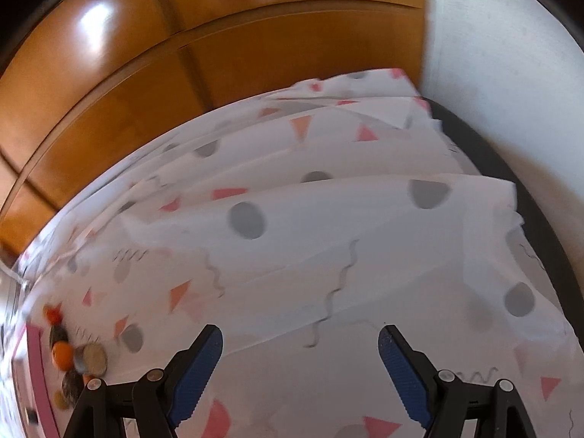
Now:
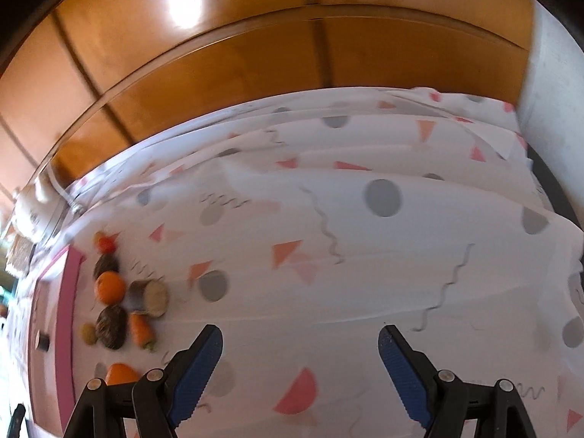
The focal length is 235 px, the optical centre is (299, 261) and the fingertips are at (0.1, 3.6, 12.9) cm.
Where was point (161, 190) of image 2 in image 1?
[83, 255]
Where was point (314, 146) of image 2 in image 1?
[195, 179]
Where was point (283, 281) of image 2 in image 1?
[179, 324]
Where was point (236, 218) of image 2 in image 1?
[140, 270]
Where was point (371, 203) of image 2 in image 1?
[239, 228]
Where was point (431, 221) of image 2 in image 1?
[302, 230]
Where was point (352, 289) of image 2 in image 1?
[238, 318]
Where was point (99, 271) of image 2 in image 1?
[52, 342]
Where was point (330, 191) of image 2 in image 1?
[203, 227]
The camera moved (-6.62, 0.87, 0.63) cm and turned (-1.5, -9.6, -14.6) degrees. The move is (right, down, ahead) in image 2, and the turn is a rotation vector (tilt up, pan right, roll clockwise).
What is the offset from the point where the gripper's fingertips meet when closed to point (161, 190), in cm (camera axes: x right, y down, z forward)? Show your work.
Match in image 1: (83, 255)
Lens distortion: too large to triangulate
Estimated depth ≈ 26.5 cm
Right of the camera ≈ -18.5 cm
Down from the camera ≈ -9.6 cm
From the fingertips = (right, down, depth) - fingertips = (-18.5, -9.6, 26.5) - (0.1, 3.6, 12.9) = (-18.6, -13.2, 13.6) cm
Would closing now pinch that exact spot? no
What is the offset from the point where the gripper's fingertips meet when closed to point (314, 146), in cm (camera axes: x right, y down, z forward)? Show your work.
Match in image 1: (195, 179)
Lens distortion: too large to triangulate
Estimated depth ≈ 23.1 cm
Right of the camera ≈ 1.6 cm
Down from the camera ≈ -12.4 cm
From the fingertips = (right, down, depth) - fingertips = (1.6, -12.4, 23.1) - (0.1, 3.6, 12.9) = (1.5, -16.0, 10.2) cm
Would closing now pinch that exact spot? no
